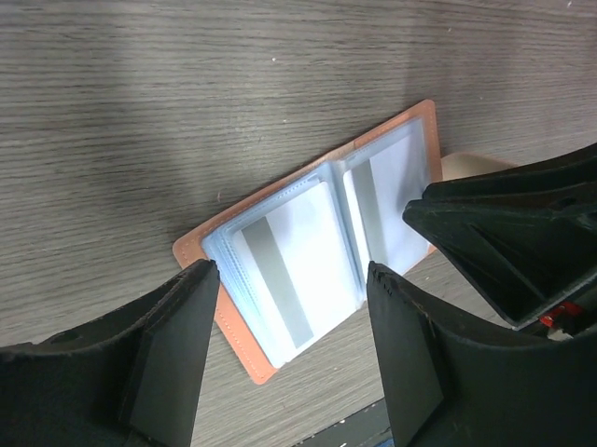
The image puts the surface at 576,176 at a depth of 164 millimetres.
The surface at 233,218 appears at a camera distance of 167 millimetres.
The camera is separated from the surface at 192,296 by 115 millimetres.
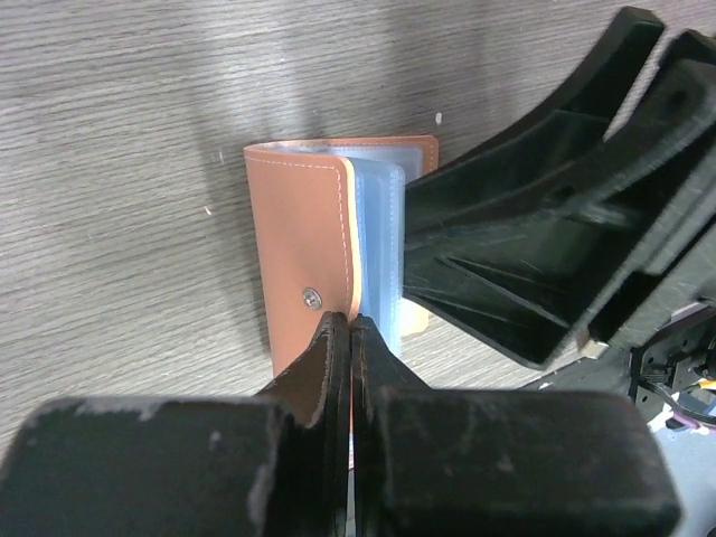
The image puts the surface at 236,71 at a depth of 167 millimetres.
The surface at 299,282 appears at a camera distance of 160 millimetres.
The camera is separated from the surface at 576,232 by 135 millimetres.
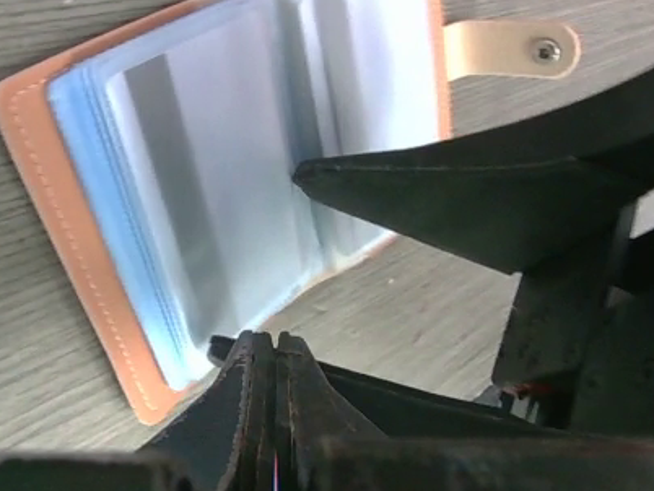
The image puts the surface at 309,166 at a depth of 194 millimetres.
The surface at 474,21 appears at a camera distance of 246 millimetres.
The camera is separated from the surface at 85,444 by 176 millimetres.
